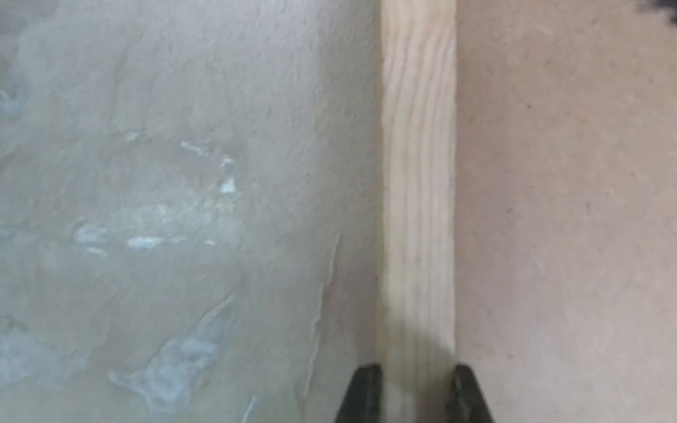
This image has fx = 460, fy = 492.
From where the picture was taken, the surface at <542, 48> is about 0.096 m away.
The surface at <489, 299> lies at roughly 0.110 m from the camera.
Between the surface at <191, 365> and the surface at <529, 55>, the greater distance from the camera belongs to the surface at <191, 365>.
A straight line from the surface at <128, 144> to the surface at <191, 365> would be 0.048 m long.
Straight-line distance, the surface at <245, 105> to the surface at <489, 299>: 0.070 m.
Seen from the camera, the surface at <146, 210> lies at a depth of 0.110 m.
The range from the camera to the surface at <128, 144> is 0.107 m.
